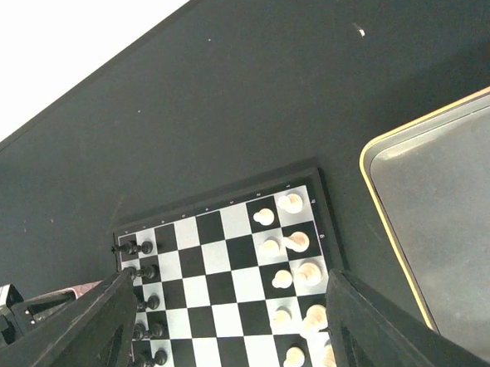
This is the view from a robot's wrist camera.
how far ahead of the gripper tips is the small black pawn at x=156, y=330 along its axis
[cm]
About 18.0 centimeters, forward only.
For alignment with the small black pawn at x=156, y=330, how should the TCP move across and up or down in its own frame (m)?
The alignment correction needed for the small black pawn at x=156, y=330 in the gripper's own frame is 0.079 meters left and 0.246 meters down.
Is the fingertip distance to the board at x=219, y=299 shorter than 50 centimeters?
yep
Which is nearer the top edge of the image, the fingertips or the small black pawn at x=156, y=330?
The fingertips are nearer the top of the image than the small black pawn at x=156, y=330.
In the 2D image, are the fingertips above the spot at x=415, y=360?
Yep.
